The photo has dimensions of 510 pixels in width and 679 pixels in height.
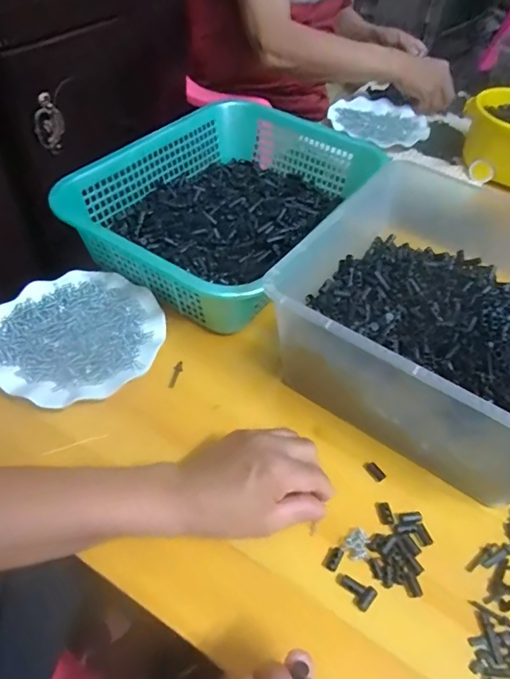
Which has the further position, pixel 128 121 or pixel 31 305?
pixel 128 121

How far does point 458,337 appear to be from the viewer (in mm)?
516

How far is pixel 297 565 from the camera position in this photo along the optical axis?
1.325 ft

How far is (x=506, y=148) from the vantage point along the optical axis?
79.4 centimetres

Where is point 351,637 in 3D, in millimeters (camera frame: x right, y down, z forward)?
(74, 229, 371)

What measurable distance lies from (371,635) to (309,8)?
1115 mm

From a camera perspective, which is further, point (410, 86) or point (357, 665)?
point (410, 86)

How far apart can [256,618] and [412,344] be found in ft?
0.99

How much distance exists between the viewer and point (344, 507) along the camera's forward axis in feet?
1.44

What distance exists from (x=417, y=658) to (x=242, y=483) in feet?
0.61

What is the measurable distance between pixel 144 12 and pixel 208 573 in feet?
2.66

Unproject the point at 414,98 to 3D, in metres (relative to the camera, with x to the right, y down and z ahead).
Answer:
(0.323, -0.489, 0.979)

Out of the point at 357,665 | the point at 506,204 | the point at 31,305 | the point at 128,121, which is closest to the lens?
the point at 357,665

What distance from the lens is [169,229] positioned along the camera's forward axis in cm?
59.9

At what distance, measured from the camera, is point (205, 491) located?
0.38 meters

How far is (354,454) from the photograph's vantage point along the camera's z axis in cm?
47.3

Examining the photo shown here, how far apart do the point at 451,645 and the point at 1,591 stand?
0.38 meters

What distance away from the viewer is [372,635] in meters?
0.37

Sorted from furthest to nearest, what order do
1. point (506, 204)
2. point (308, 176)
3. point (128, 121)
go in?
point (128, 121), point (308, 176), point (506, 204)

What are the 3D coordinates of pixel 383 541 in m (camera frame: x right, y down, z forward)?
(0.110, 0.174, 0.415)

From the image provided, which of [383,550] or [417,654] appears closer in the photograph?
[417,654]

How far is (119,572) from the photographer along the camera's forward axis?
1.268 feet

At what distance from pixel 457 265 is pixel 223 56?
772 mm
